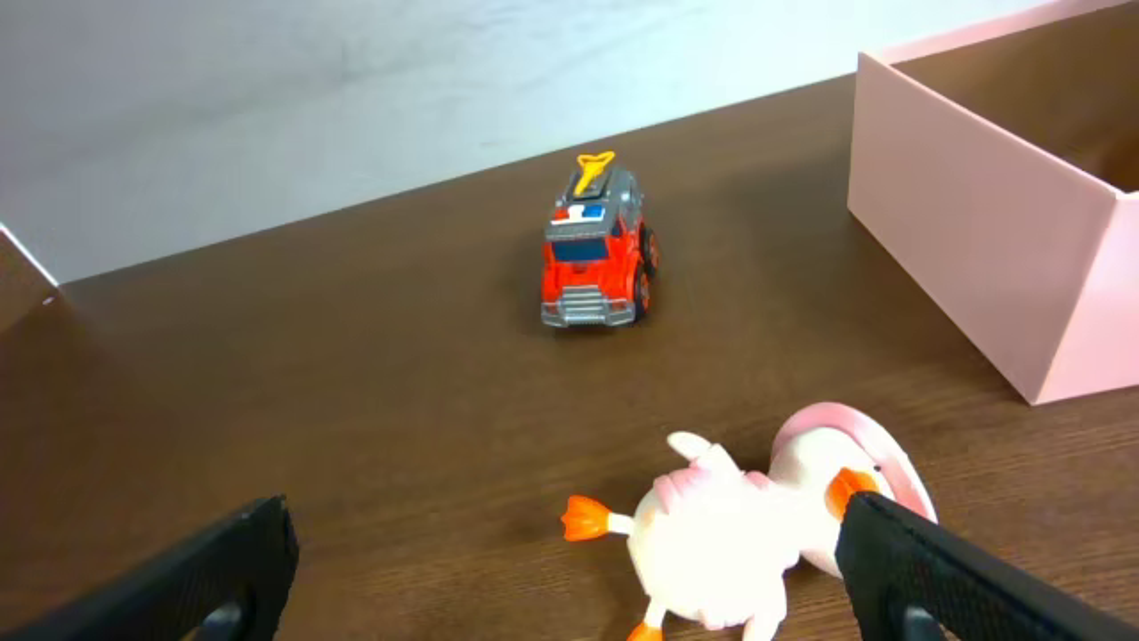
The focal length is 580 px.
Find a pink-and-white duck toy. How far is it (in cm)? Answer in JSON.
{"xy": [725, 524], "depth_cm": 19.2}
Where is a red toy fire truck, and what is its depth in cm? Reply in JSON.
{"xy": [602, 255], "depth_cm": 32.4}
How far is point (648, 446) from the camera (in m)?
0.280
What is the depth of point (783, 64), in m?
0.553
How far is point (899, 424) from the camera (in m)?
0.255
